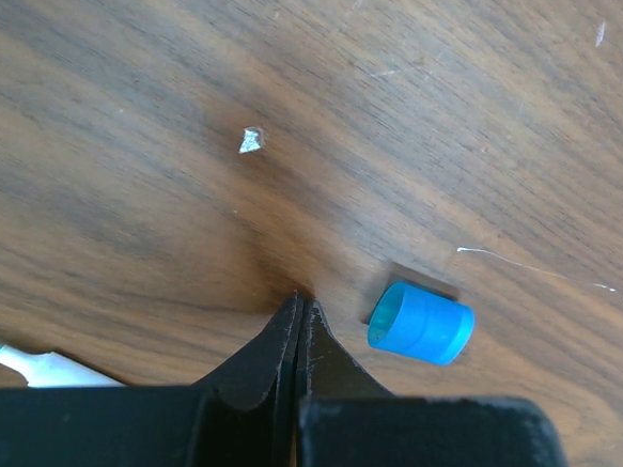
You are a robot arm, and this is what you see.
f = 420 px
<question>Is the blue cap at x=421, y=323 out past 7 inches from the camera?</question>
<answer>no</answer>
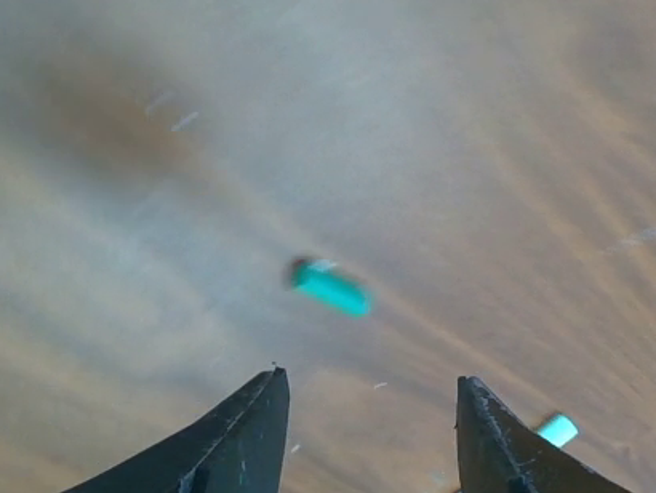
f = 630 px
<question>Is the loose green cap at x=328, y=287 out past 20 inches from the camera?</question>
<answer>no</answer>
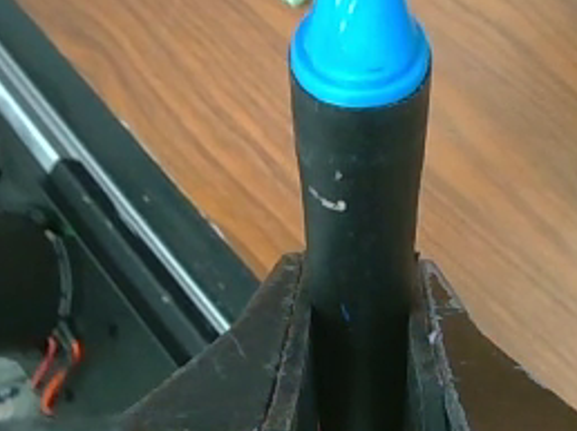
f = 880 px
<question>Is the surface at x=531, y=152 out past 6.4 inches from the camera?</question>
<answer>yes</answer>
